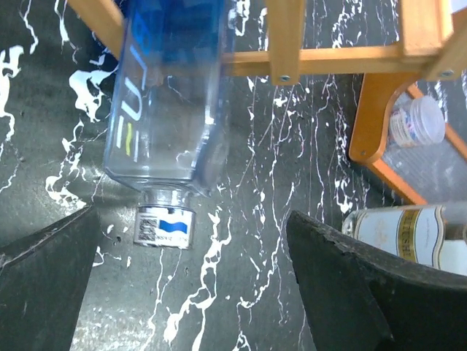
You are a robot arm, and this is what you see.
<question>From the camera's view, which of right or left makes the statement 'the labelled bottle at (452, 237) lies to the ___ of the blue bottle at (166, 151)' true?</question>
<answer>Right</answer>
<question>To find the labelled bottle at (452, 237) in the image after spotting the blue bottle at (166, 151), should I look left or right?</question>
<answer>Right</answer>
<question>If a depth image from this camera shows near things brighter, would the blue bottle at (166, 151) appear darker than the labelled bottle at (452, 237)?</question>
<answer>No</answer>
